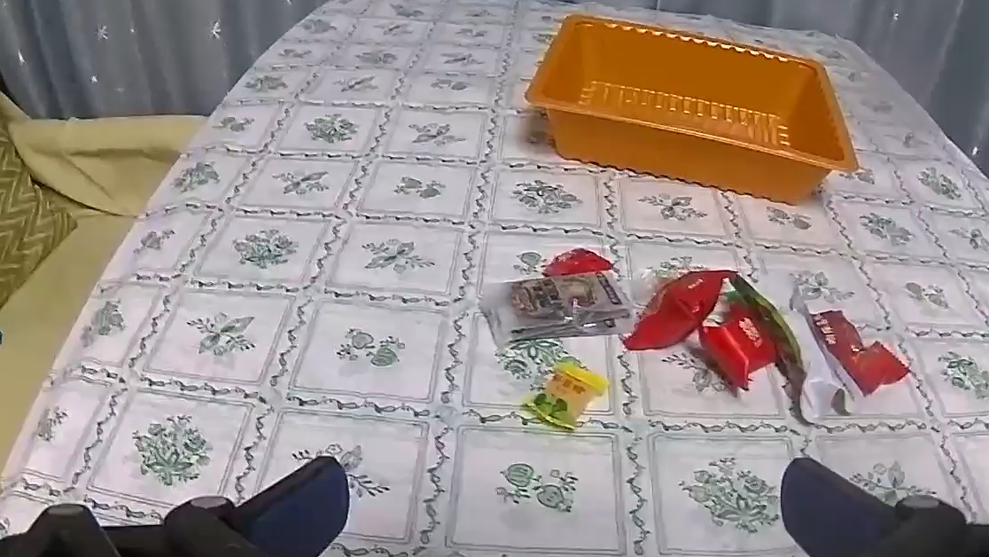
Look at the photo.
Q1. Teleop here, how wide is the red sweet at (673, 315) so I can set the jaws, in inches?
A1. 1.3 inches

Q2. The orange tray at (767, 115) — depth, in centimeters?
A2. 65.5 centimeters

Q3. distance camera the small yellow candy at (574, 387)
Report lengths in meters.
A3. 0.362 meters

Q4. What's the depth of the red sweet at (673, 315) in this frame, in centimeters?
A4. 38.5 centimeters

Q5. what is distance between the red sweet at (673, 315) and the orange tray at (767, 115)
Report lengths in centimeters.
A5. 36.9 centimeters

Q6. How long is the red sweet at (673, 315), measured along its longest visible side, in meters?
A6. 0.061 meters

